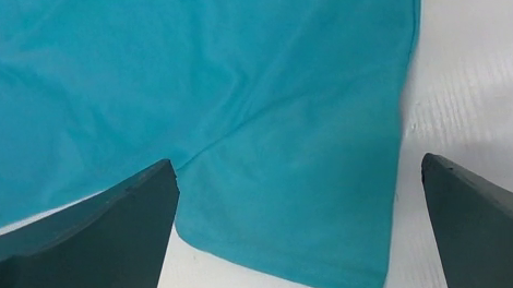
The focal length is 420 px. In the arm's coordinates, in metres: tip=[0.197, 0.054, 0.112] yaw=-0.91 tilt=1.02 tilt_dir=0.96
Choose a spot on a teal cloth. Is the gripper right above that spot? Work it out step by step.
Teal cloth: at (199, 7)
Going straight down, the gripper lands at: (382, 156)
Gap right in the picture: about -0.135 m
Gap up in the picture: about 0.107 m
Picture right, in the arm's axes = (cos(yaw), sin(yaw)) = (cos(-0.91), sin(-0.91)) = (0.614, -0.790)
Picture up, in the arm's axes = (-sin(yaw), cos(yaw)) = (0.790, 0.614)
Move = gap right * picture right + gap up * picture up = -0.135 * (0.614, -0.790) + 0.107 * (0.790, 0.614) = (0.002, 0.172) m
New position = tip + move = (0.197, 0.054) + (0.002, 0.172) = (0.199, 0.226) m
Distance to move = sqrt(0.002^2 + 0.172^2) = 0.172 m
Lined up (within 0.02 m)? 0.172 >= 0.02, so no
